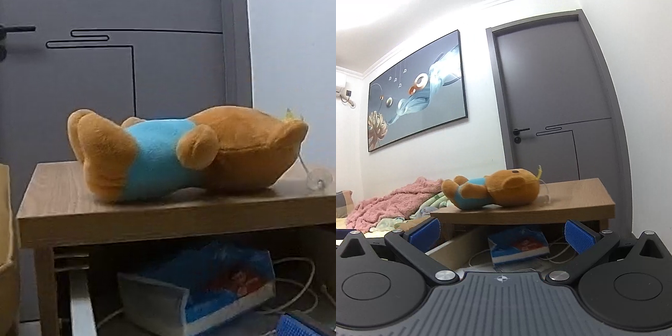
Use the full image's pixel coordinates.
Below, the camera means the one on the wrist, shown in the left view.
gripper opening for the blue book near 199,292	0.089 m
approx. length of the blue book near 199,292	0.166 m
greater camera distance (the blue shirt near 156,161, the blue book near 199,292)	The blue book
